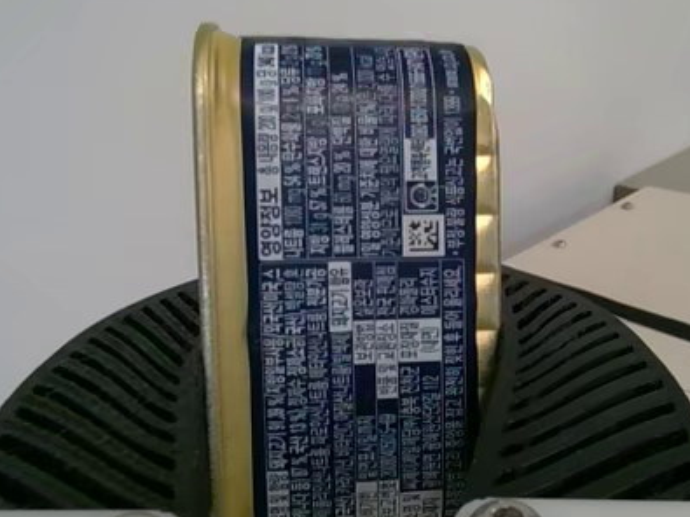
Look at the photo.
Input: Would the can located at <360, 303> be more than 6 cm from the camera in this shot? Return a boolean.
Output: true
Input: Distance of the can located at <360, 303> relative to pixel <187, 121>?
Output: 41.6 cm
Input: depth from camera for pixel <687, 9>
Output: 86.3 cm
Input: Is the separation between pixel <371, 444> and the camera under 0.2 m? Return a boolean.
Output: true
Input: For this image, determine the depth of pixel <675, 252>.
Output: 64.6 cm
